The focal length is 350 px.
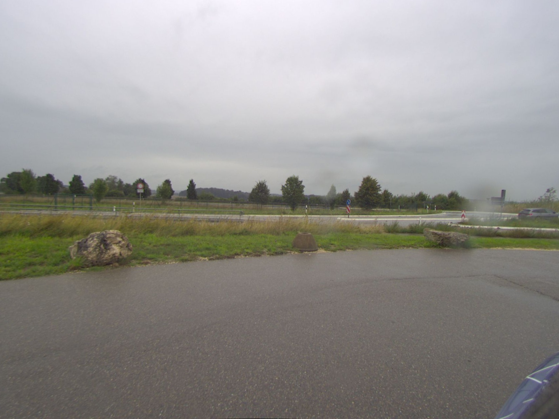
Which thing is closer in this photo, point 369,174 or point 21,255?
point 21,255

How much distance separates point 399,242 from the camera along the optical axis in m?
10.7

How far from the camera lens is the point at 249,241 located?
9570 millimetres

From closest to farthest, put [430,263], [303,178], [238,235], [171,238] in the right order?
[430,263] < [171,238] < [238,235] < [303,178]

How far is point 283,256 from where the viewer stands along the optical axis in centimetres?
807

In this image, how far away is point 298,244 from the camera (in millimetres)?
9138

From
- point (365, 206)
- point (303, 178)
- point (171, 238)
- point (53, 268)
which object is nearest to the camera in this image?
point (53, 268)

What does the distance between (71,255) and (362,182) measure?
171 feet

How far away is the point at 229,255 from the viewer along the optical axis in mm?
7808

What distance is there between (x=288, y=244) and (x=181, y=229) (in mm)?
3115

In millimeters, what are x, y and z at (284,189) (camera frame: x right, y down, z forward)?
(555, -2531, 45073)

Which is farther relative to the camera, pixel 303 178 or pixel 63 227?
pixel 303 178

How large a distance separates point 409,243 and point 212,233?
5.87 m

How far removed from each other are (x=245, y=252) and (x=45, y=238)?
443 centimetres

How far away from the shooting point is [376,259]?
810cm

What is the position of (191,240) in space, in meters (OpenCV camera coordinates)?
(-2.28, 0.76, 8.86)

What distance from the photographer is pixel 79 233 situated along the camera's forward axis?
8.24 metres

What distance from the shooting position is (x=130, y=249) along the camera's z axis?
23.6 ft

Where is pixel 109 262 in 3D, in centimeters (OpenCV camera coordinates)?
(-319, 96, 633)

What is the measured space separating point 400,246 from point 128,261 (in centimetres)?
736

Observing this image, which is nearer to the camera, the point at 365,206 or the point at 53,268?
the point at 53,268

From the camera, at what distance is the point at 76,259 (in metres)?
5.98

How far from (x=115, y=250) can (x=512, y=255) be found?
31.6ft
